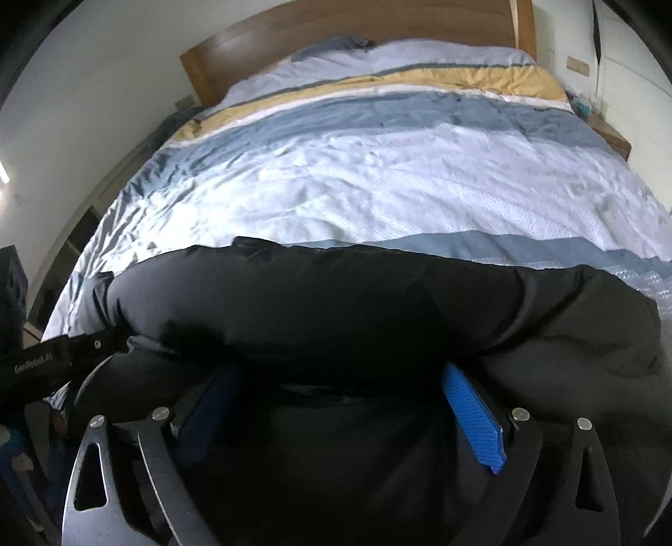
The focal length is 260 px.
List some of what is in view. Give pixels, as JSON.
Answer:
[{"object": "wooden headboard", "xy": [336, 30]}]

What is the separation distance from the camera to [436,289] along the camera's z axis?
102 mm

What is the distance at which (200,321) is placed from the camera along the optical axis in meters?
0.102

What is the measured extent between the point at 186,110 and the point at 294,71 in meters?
0.815

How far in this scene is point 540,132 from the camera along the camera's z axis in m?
0.373

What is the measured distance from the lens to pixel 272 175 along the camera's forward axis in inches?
16.86

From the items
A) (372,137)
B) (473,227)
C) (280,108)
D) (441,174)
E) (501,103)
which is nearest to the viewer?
(473,227)

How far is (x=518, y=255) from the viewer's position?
22.3 cm

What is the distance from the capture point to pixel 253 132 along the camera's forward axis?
625 millimetres

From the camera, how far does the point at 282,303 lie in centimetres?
10.0

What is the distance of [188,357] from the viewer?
0.364 ft

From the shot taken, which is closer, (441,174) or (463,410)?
(463,410)

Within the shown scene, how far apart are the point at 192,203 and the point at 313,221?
0.317 m

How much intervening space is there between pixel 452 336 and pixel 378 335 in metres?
0.033

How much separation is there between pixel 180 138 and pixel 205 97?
52.8 cm

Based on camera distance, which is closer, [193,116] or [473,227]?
[473,227]

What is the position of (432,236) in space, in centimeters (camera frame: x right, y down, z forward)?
(9.7, -5.3, 26.4)

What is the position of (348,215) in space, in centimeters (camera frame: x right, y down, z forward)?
(0.9, -8.9, 32.0)
